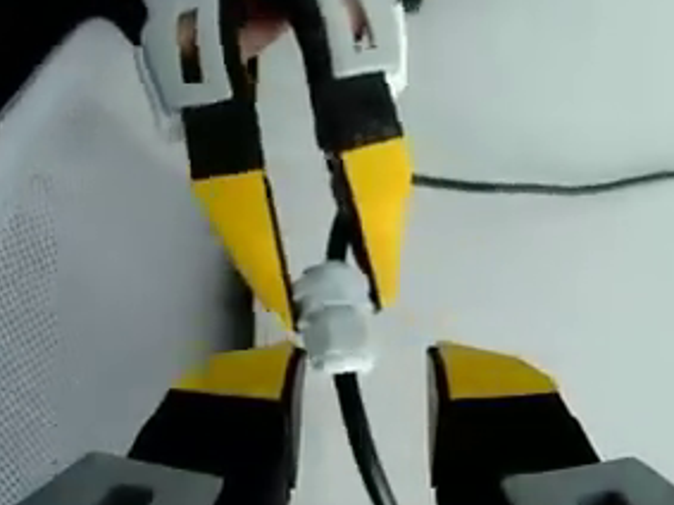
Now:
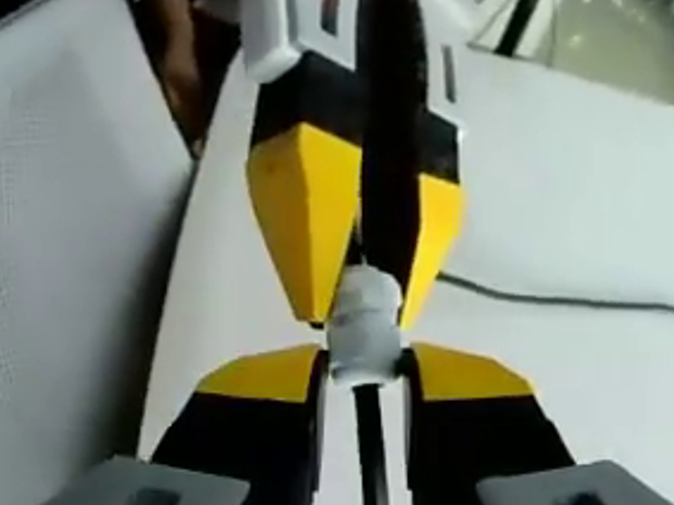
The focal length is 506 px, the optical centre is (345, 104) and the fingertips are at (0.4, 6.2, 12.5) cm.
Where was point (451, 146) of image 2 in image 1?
[379, 100]
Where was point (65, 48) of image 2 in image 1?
[81, 96]
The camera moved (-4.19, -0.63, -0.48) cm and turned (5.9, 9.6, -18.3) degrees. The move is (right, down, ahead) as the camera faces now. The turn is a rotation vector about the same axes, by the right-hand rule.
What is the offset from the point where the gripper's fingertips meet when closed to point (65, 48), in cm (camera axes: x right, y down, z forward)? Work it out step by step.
Same point in image 1: (81, 96)
Lens distortion: noticeable, but triangulation still works here
Corrected for the turn = (81, 96) rotated by (-5.9, -9.6, 18.3) degrees = (-25, 44)
Parallax in x = -25 − 65 = -90 px
Pixels from centre = -25 − 345 = -370 px
Depth = (focal length × move right − pixels from centre × move ahead) / parallax = (506 × (-4.19) − (-370) × (-0.48)) / (-90) = (-2120.14 − 177.6) / (-90) = -2297.74 / (-90) = 25.5 cm
Right of the camera ≈ -15.9 cm
Down from the camera ≈ -3.2 cm
From the fingertips = (right, down, depth) − fingertips = (-15.9, -3.2, 25.5) − (0.4, 6.2, 12.5) = (-16.3, -9.4, 13.0) cm
Between the fingers? no
